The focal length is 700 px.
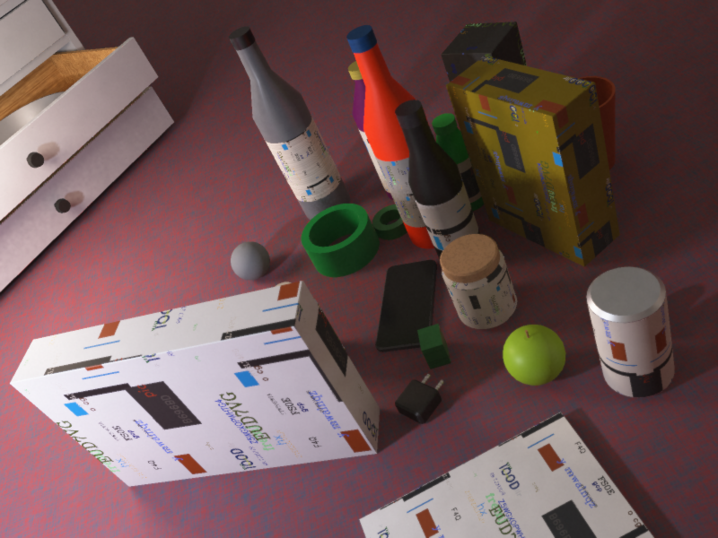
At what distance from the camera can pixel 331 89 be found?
1.375 m

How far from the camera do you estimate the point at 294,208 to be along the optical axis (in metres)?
1.123

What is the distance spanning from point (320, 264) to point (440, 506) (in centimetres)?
39.9

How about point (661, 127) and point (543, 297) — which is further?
point (661, 127)

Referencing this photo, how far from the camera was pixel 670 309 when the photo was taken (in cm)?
73.0

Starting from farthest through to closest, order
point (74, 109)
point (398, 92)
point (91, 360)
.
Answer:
point (74, 109)
point (398, 92)
point (91, 360)

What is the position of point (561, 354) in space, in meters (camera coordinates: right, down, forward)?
(0.202, 0.086, 0.695)

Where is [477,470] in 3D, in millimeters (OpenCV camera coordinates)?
(114, 194, 670)

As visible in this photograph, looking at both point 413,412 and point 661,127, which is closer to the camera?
point 413,412

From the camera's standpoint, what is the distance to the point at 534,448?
26.13 inches

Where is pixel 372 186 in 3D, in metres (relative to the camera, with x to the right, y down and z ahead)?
(0.022, -0.130, 1.088)

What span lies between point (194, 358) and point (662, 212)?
0.568 meters

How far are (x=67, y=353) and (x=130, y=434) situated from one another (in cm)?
11.6

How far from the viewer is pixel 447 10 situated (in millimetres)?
1436

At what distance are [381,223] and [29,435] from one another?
0.573 meters

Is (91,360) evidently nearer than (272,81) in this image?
Yes

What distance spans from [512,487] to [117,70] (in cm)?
107.7

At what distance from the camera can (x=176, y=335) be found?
0.652 m

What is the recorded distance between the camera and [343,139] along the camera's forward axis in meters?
1.221

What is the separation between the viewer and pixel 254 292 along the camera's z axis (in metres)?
0.655

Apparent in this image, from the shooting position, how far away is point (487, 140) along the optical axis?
802 mm

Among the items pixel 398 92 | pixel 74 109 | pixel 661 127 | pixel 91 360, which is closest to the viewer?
pixel 91 360

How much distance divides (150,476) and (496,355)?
16.65 inches
